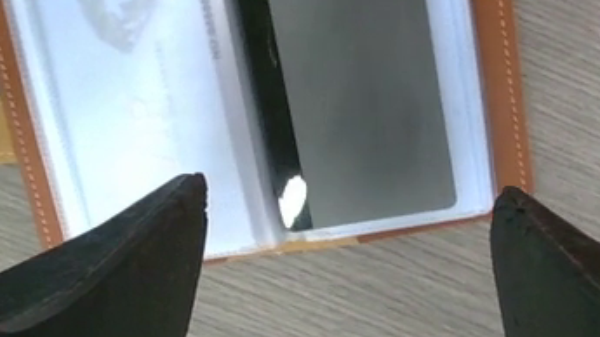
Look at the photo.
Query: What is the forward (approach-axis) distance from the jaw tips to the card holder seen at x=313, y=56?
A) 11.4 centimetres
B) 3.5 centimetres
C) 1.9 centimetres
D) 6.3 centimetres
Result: D
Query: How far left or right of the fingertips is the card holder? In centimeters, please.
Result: 1.1 centimetres to the left
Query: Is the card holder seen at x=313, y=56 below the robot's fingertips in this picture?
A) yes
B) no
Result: B
